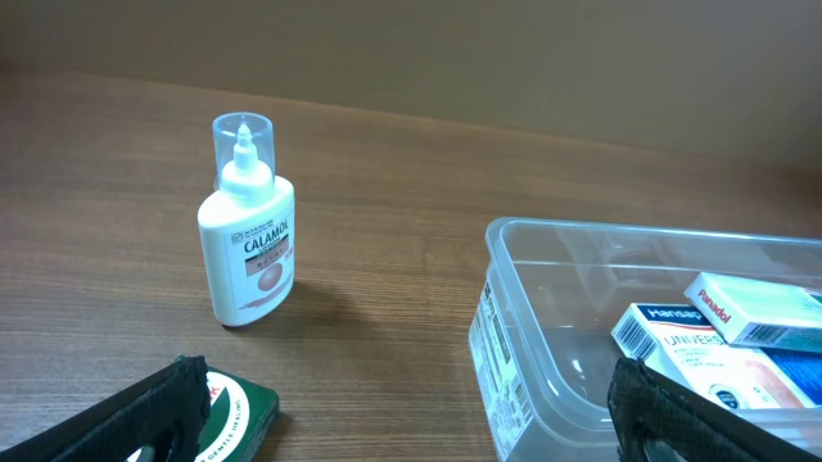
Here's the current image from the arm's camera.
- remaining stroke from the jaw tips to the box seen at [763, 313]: 15 cm
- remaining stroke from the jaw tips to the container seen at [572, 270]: 17 cm
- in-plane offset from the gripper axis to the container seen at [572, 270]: 11 cm right, 8 cm down
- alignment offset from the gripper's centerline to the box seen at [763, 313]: 23 cm right, 10 cm down
